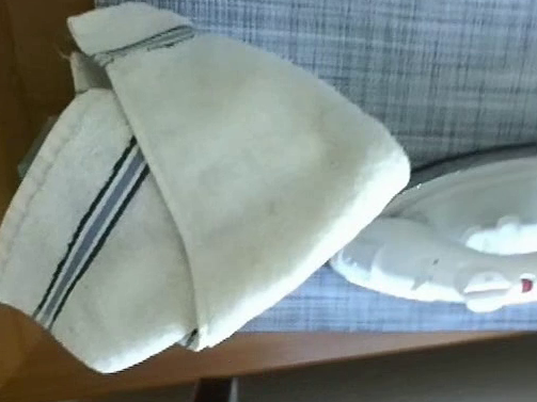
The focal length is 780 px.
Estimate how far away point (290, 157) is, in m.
0.426
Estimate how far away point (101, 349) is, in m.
0.421
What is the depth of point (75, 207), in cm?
42.3
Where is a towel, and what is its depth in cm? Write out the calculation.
Location: (214, 171)
Edge pixels: (126, 367), (259, 50)
Span in the image = √((259 − 126)² + (367 − 50)²) = 344 px
True span ≈ 19.2 cm
Depth = focal length × true span / span in the image = 780 × 19.2 / 344 = 43.5 cm
